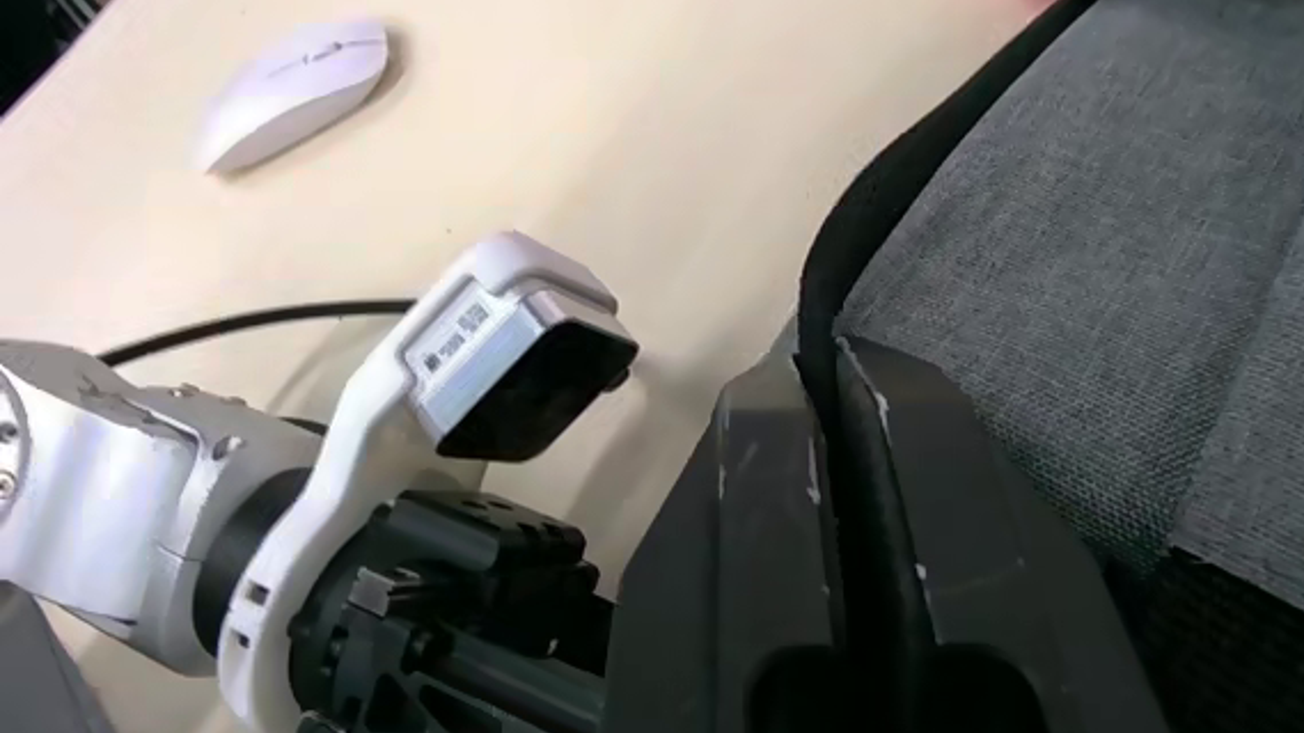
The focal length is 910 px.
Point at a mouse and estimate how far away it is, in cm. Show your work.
Position in the image: (308, 81)
Edges: (198, 149), (386, 31)
Apparent size = sqrt((386 - 198)^2 + (149 - 31)^2) = 222 px
Actual size ≈ 10.7 cm
Distance = focal length * actual size / apparent size = 910 * 10.7 / 222 = 43.9 cm
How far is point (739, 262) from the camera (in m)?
0.282
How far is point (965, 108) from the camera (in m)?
0.135
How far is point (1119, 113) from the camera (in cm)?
12.4
